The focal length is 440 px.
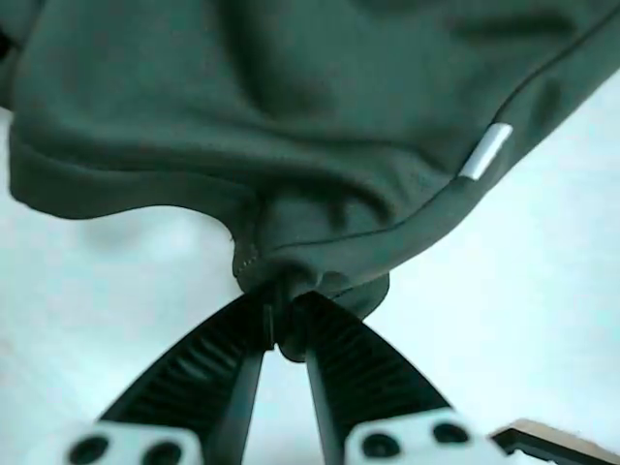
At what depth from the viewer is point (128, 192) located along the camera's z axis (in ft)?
0.439

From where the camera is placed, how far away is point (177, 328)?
162mm

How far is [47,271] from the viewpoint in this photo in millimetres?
155

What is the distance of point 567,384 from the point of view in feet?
0.544

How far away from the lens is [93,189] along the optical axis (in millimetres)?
131

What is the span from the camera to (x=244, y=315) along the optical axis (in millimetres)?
115

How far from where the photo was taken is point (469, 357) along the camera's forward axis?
163 mm

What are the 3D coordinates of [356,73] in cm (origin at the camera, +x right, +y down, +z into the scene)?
(1.3, -4.6, 12.7)

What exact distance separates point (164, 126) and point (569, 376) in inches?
6.58

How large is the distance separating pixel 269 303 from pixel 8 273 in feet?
0.329

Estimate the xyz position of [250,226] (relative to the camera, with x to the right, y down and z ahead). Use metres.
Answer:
(-0.020, -0.002, 0.141)

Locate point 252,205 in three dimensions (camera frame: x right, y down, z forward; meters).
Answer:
(-0.019, -0.009, 0.140)

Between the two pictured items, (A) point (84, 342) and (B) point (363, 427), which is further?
(A) point (84, 342)

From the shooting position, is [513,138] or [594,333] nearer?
[513,138]

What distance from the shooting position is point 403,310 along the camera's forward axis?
156 mm

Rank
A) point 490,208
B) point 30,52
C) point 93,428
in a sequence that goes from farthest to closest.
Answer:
point 490,208
point 30,52
point 93,428

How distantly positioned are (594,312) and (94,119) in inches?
6.85

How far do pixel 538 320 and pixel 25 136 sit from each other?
17.5 centimetres

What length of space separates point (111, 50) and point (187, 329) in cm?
9.6

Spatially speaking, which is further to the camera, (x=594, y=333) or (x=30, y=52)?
(x=594, y=333)

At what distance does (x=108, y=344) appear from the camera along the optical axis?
166 millimetres

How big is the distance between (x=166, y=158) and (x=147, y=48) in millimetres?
30

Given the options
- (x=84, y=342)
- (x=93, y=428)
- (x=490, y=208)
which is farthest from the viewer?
(x=84, y=342)
